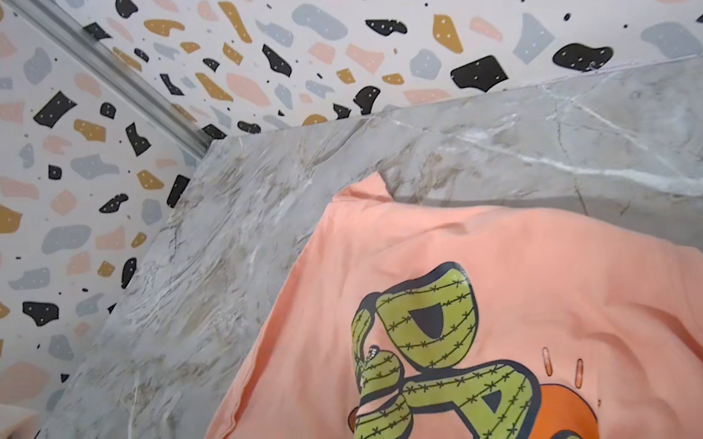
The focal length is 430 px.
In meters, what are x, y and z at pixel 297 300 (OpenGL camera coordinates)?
(-0.048, -0.072, -0.415)

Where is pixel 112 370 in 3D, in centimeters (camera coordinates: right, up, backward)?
(-28.7, -17.5, -56.5)

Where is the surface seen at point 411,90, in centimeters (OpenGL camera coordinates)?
(7.1, 13.4, -49.1)

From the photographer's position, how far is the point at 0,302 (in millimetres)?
636

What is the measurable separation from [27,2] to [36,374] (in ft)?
1.515

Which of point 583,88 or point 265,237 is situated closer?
point 583,88

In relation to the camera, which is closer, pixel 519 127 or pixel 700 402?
pixel 700 402

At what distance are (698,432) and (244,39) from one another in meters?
0.550

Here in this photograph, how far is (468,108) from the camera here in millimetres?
419

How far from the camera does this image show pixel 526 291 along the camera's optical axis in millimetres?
272

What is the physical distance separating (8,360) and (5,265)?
120 mm

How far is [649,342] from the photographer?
8.02 inches

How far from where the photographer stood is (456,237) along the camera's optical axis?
32.1 cm

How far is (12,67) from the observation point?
2.127 feet

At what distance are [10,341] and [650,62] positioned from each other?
809mm

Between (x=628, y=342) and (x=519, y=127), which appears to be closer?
(x=628, y=342)

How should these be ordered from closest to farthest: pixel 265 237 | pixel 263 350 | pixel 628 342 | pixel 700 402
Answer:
pixel 700 402 < pixel 628 342 < pixel 263 350 < pixel 265 237

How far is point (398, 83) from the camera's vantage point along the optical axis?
1.622 ft

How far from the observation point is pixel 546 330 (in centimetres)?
25.4

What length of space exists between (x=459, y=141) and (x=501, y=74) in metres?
0.082

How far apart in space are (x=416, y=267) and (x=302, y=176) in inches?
9.67

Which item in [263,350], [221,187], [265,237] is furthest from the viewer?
[221,187]

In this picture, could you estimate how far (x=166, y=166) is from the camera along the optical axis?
2.553ft
